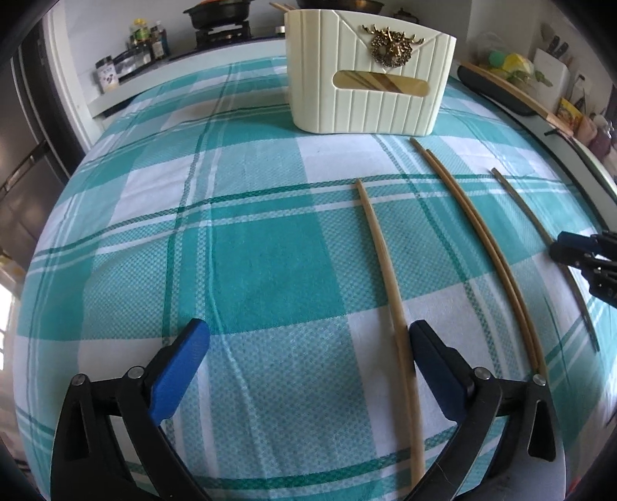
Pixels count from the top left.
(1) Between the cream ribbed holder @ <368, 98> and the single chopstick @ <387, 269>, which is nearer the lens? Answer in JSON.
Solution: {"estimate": "single chopstick"}
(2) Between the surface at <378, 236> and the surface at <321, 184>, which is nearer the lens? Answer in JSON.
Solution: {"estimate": "surface at <378, 236>"}
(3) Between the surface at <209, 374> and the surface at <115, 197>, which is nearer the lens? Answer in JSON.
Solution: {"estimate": "surface at <209, 374>"}
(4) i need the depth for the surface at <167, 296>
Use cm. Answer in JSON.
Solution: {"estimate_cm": 12}
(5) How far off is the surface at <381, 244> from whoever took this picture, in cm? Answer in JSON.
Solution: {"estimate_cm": 14}
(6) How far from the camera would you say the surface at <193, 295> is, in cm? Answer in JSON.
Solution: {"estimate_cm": 12}
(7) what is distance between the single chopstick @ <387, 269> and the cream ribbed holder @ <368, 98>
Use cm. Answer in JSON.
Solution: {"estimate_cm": 16}
